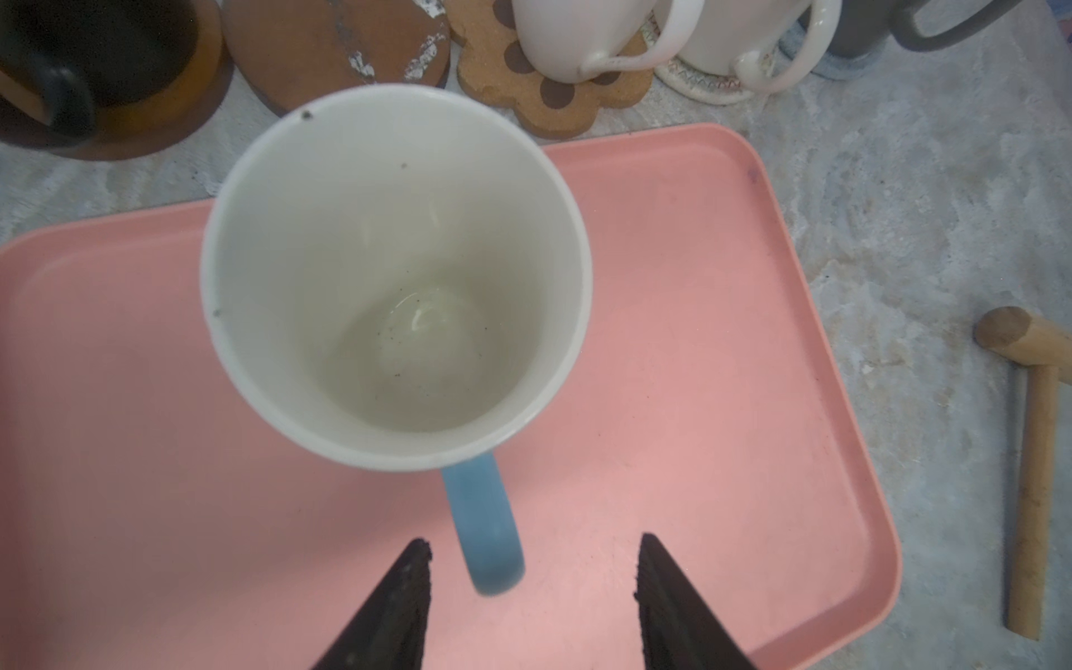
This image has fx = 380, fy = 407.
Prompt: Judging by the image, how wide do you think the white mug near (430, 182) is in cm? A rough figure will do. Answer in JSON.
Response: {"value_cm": 8}

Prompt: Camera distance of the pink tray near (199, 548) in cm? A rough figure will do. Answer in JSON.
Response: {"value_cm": 15}

